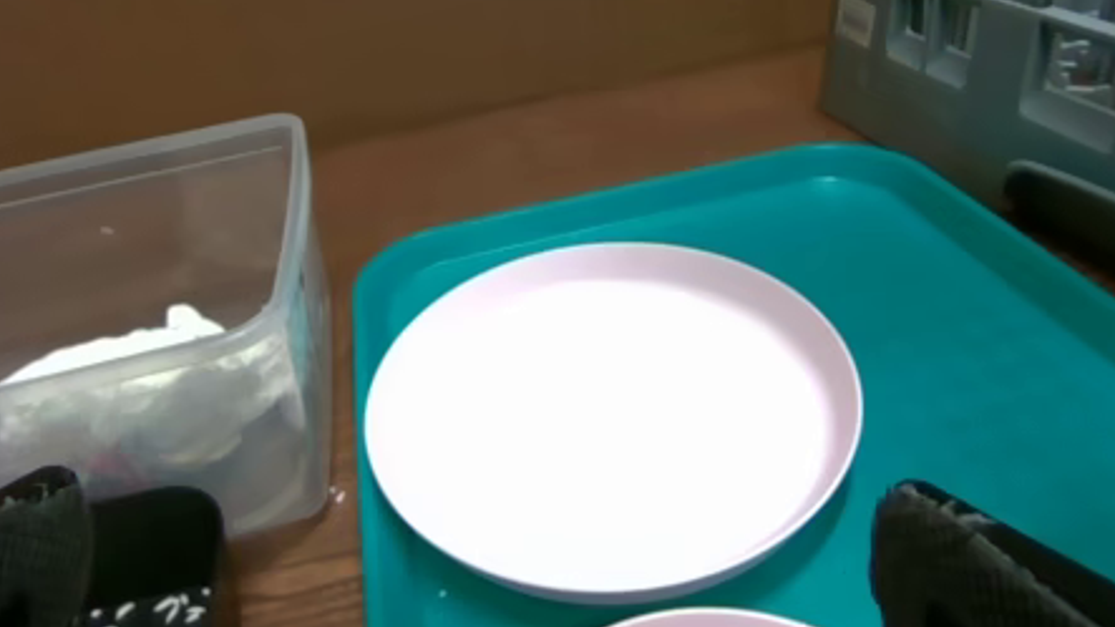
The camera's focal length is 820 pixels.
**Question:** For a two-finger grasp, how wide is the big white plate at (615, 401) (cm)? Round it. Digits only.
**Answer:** 18

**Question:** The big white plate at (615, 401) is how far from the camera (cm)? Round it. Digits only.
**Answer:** 33

